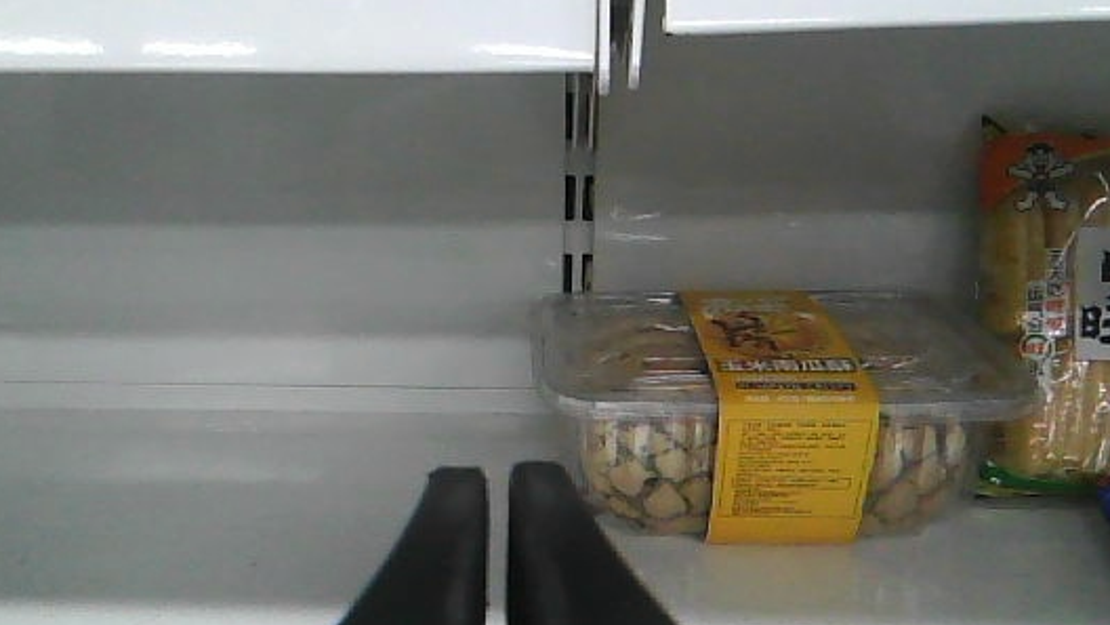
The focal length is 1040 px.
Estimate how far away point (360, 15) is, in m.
0.252
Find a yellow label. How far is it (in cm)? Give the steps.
Position in the image: (776, 413)
Endpoints: (717, 418), (879, 415)
Span in the image = sqrt((879 - 717)^2 + (418 - 415)^2) = 162 px
Actual span ≈ 7.3 cm
Distance from the camera = focal length * actual span / span in the image = 1040 * 7.3 / 162 = 46.9 cm
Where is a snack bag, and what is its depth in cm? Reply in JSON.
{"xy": [1069, 316], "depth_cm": 55.4}
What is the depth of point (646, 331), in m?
0.569
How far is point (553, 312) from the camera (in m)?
0.606
